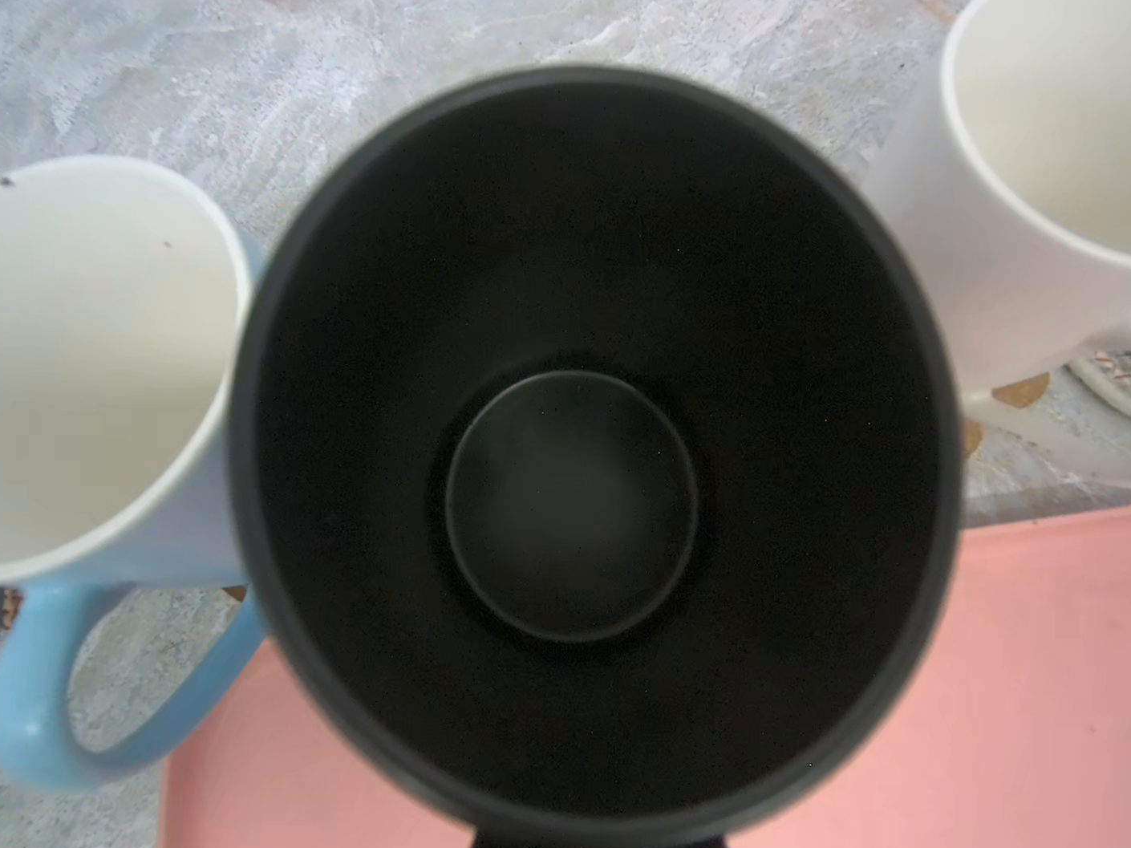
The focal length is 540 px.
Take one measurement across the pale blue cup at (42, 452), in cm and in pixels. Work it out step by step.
Physical size ~ 11.6 cm
Endpoints: (39, 163), (46, 787)
Size in pixels = sqrt((46 - 39)**2 + (787 - 163)**2) = 624 px
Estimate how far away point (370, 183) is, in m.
0.07
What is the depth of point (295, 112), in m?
0.27
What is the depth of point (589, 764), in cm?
6.7
